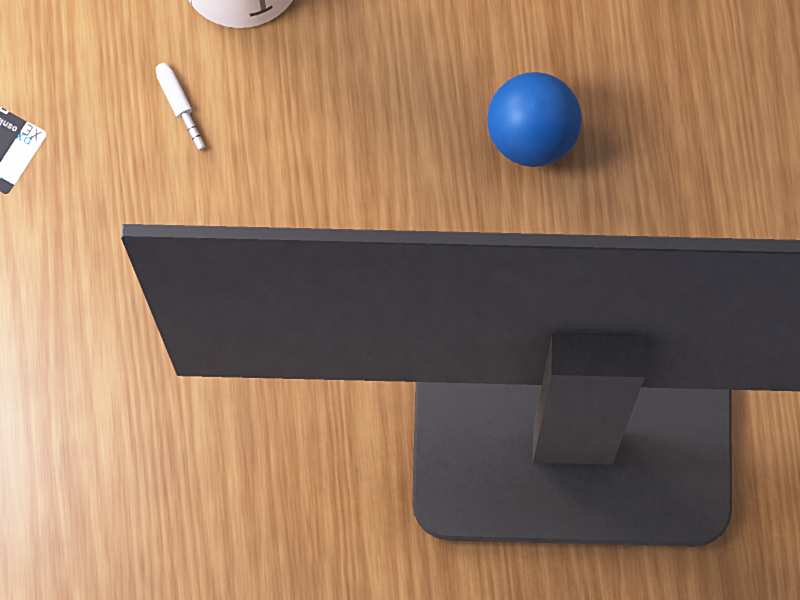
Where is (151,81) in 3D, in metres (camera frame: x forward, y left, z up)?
(1.884, 0.180, 0.158)

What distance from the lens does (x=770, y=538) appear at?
179.6 centimetres

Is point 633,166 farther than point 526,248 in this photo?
Yes

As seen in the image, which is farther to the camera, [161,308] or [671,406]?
[671,406]

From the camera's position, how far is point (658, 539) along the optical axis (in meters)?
1.786

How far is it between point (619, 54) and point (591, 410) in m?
0.357

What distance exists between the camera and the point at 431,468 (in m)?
1.800

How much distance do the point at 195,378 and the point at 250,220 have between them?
0.397 ft

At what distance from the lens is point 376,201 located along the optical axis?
1.859m

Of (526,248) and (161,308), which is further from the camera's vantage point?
(161,308)

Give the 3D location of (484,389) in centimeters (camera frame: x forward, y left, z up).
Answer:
(181.4, -5.9, -6.2)

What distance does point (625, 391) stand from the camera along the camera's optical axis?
1577 mm

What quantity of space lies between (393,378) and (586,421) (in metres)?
0.127

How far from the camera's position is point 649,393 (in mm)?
1812

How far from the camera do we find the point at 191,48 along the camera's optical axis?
74.40 inches

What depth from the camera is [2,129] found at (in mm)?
1874

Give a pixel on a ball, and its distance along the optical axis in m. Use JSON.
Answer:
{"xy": [534, 119], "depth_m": 1.805}

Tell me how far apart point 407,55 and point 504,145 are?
11.6cm
